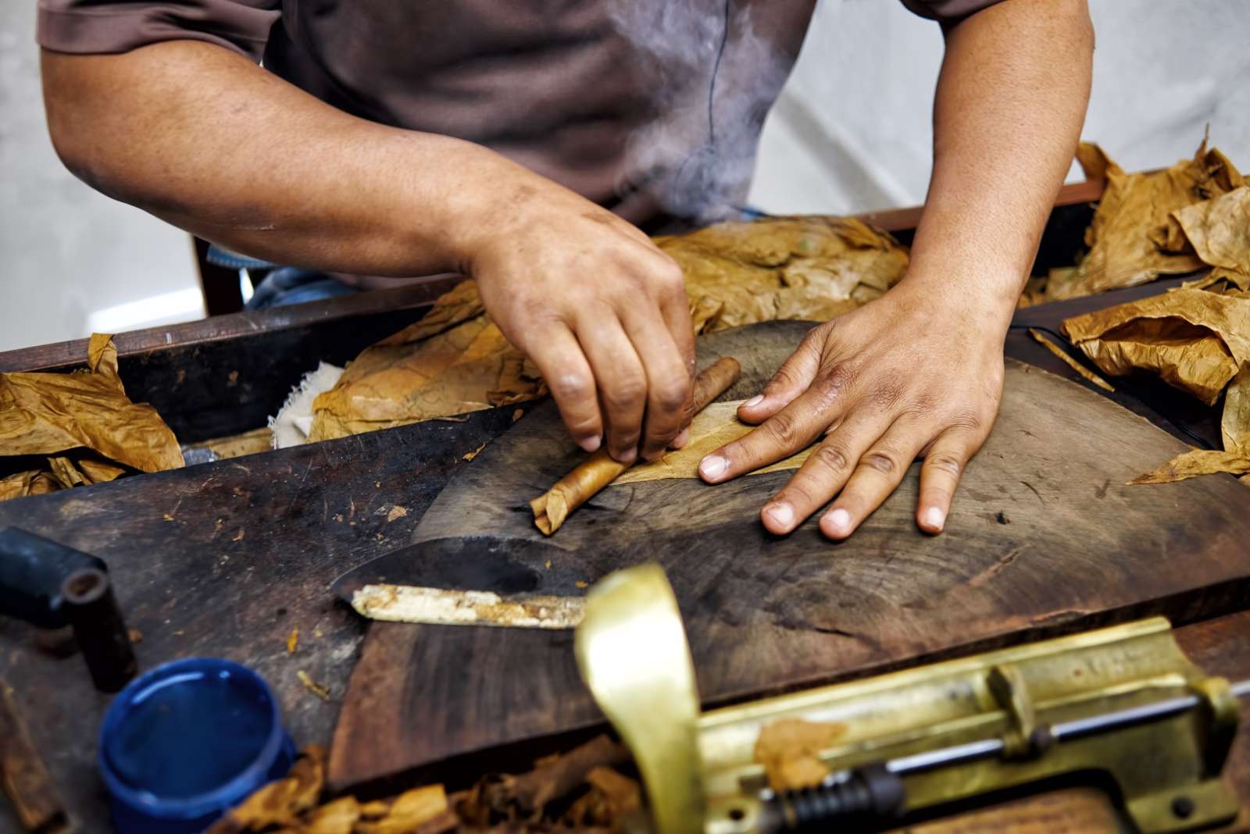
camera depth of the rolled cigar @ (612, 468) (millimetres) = 645
